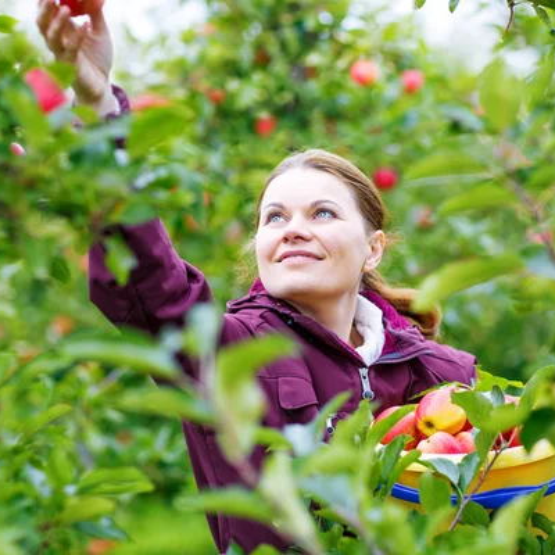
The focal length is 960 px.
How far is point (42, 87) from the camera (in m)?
1.24
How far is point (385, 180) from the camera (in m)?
3.77
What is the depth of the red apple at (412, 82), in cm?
385.1
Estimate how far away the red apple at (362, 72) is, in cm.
382.8
